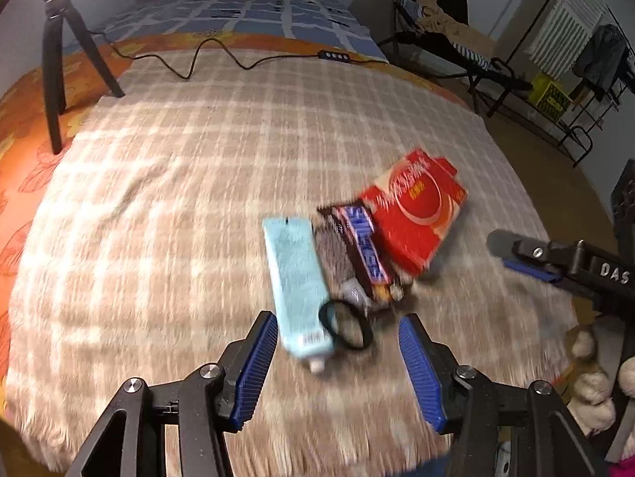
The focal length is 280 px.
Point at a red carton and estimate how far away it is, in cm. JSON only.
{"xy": [415, 201], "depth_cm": 23.5}
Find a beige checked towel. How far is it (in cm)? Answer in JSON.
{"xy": [143, 270], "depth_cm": 15.4}
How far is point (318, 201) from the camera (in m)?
0.227
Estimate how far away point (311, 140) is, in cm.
26.4
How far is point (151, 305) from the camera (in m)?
0.146
